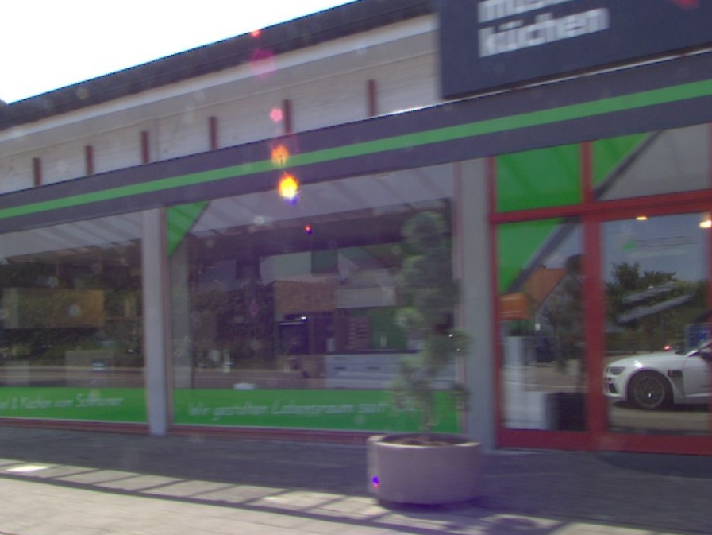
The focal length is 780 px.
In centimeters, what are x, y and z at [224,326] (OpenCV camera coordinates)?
(-234, 100, 1367)

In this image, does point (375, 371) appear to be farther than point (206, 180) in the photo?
Yes

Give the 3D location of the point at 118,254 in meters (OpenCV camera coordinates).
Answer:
(-3.88, -0.19, 12.70)

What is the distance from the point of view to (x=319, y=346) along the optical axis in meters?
11.5

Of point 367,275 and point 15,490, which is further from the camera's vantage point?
point 367,275

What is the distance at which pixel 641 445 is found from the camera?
7.09 metres

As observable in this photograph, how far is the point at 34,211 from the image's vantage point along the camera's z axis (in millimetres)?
8399

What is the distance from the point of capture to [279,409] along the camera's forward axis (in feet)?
30.2

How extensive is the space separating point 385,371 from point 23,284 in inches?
268

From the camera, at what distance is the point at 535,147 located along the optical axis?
562 cm

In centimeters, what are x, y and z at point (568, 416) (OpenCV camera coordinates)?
(248, 166, 905)

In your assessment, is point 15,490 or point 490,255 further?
point 490,255

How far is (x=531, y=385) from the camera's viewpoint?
817cm

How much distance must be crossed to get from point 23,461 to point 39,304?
556 centimetres

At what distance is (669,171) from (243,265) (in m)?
8.35

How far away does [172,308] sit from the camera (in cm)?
1007

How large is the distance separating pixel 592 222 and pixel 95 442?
6273mm

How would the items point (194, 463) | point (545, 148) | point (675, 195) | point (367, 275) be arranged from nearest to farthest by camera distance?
1. point (545, 148)
2. point (675, 195)
3. point (194, 463)
4. point (367, 275)

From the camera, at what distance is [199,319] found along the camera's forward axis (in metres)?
14.0

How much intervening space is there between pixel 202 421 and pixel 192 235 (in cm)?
256

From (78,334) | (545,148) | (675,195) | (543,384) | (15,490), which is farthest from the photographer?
(78,334)

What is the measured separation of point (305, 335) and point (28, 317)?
4.93 meters

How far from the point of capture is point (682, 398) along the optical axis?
12345mm
